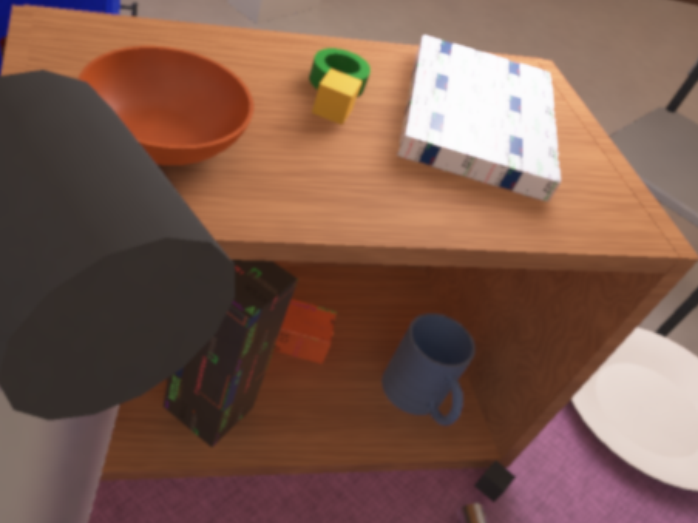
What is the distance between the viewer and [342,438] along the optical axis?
29.97 inches

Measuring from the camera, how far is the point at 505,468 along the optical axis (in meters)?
0.79

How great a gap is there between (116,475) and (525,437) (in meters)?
0.41

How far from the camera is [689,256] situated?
59.7 cm

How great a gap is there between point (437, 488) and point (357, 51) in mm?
451

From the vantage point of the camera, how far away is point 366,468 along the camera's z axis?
29.81 inches

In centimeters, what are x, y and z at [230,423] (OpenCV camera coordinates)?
(-11.9, 16.3, 71.3)

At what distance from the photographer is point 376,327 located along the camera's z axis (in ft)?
2.91

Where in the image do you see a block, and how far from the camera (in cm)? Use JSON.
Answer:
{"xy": [335, 96], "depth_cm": 58.4}

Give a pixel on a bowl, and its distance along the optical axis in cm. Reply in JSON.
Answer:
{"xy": [173, 101], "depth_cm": 54.7}

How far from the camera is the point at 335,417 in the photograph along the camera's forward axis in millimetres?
778

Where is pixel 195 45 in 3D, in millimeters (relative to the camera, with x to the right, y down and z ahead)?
(-135, -189, 625)

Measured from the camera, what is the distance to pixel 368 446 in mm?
765

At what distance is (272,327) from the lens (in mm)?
639

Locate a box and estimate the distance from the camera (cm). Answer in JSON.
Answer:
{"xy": [233, 354], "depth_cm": 60.5}
